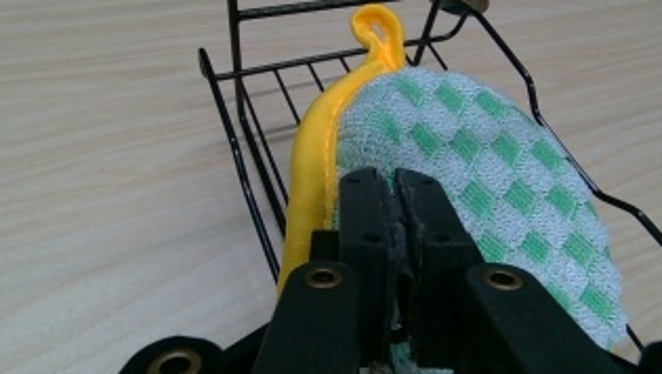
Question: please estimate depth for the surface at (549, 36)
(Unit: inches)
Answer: About 12.5 inches.

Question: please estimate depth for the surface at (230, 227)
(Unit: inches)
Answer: About 8.4 inches.

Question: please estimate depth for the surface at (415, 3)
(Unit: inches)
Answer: About 12.6 inches.

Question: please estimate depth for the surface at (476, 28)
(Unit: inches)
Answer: About 12.2 inches.

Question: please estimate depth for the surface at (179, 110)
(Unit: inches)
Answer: About 9.7 inches.

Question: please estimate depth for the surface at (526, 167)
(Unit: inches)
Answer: About 5.8 inches.

